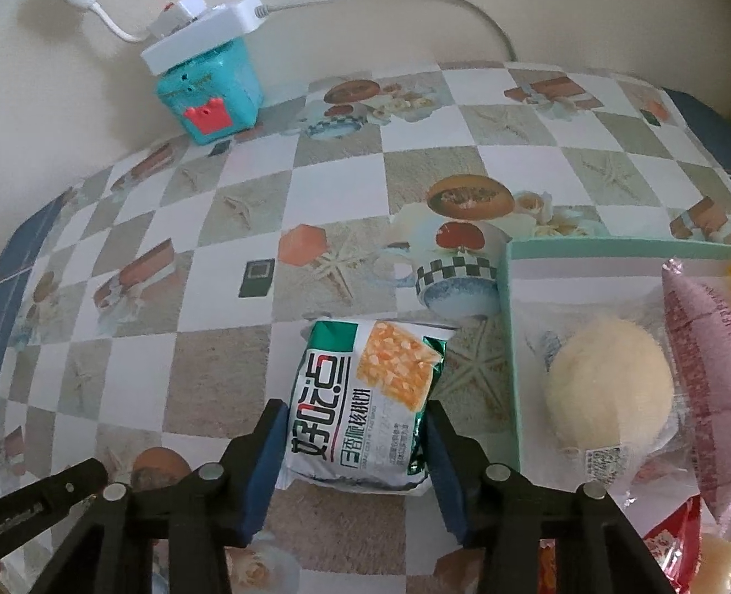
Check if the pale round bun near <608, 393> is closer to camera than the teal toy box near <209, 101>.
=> yep
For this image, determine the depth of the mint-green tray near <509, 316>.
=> 12.5 centimetres
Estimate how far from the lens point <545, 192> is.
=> 18.6 centimetres
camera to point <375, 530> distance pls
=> 11.8 centimetres
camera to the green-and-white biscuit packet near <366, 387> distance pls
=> 11.6 centimetres
